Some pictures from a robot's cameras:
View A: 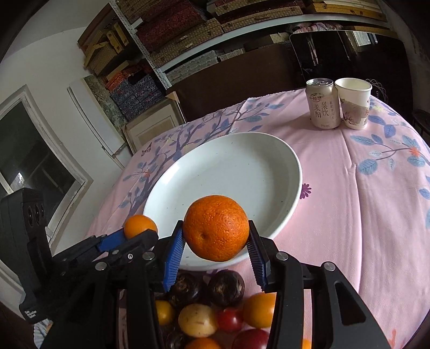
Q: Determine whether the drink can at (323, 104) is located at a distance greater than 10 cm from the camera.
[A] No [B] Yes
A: [B] Yes
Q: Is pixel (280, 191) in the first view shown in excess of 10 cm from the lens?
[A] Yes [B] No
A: [A] Yes
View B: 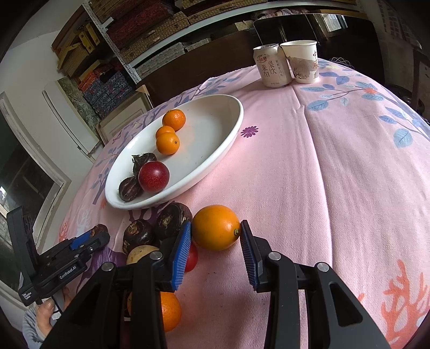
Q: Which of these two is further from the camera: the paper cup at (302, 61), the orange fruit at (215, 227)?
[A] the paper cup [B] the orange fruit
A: [A] the paper cup
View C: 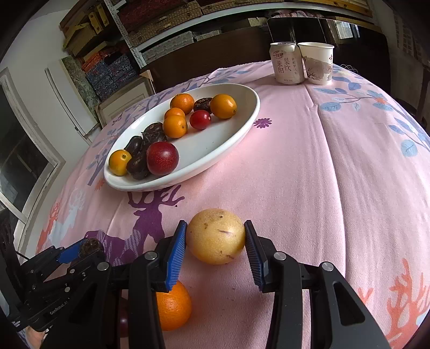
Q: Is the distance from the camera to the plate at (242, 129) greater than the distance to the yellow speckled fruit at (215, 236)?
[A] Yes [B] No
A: [A] Yes
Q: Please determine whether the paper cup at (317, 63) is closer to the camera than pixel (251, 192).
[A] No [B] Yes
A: [A] No
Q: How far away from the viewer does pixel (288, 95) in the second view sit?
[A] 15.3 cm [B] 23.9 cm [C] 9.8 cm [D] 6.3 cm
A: [B] 23.9 cm
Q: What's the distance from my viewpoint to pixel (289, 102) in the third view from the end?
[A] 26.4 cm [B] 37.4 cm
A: [B] 37.4 cm
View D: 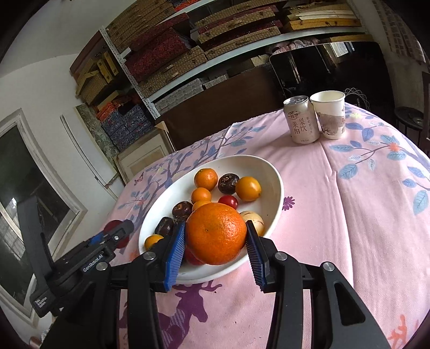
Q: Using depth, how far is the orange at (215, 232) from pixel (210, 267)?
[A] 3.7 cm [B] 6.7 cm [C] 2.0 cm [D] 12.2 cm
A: [D] 12.2 cm
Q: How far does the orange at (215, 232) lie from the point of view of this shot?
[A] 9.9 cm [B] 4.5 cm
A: [A] 9.9 cm
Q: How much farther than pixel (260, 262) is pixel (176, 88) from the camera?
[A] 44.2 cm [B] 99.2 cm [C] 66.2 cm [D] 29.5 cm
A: [B] 99.2 cm
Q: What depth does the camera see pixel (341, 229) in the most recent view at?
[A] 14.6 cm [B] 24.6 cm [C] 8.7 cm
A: [A] 14.6 cm
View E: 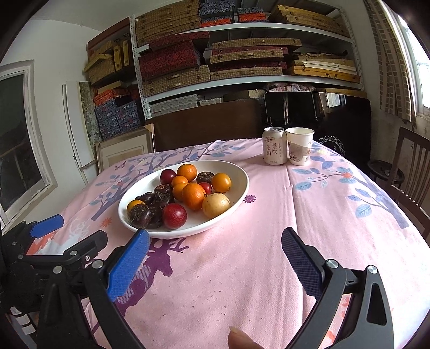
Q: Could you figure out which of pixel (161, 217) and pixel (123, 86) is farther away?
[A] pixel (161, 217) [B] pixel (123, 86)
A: [B] pixel (123, 86)
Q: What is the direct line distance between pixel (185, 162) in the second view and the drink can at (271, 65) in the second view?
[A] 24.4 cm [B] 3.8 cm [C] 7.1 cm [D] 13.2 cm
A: [A] 24.4 cm
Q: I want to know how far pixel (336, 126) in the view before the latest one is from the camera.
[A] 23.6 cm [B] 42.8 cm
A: [A] 23.6 cm
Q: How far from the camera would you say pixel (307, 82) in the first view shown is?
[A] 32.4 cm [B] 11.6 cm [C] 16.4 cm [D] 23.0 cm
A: [D] 23.0 cm
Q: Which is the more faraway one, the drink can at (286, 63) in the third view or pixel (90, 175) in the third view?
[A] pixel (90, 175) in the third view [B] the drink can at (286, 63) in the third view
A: [A] pixel (90, 175) in the third view
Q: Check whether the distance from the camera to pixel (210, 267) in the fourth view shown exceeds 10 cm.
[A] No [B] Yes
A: [B] Yes
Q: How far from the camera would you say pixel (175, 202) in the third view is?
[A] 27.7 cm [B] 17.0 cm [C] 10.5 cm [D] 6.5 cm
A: [B] 17.0 cm
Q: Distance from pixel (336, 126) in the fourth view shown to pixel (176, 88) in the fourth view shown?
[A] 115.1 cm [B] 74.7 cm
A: [A] 115.1 cm
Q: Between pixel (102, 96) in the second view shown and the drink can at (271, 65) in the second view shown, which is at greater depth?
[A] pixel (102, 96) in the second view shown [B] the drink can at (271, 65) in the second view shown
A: [A] pixel (102, 96) in the second view shown
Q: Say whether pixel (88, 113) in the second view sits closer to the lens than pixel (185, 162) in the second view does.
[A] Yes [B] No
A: [B] No
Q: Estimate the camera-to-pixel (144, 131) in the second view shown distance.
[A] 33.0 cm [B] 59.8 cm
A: [A] 33.0 cm
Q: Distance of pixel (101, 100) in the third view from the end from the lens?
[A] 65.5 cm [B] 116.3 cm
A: [B] 116.3 cm
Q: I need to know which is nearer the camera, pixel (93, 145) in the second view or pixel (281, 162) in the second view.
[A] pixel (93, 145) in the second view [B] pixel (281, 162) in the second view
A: [B] pixel (281, 162) in the second view
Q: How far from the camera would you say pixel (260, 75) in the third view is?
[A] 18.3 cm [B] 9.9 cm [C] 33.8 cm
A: [C] 33.8 cm
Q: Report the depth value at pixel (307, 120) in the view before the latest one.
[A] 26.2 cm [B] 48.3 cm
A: [A] 26.2 cm
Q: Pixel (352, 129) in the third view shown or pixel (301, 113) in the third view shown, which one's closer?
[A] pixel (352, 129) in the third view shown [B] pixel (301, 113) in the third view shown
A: [A] pixel (352, 129) in the third view shown
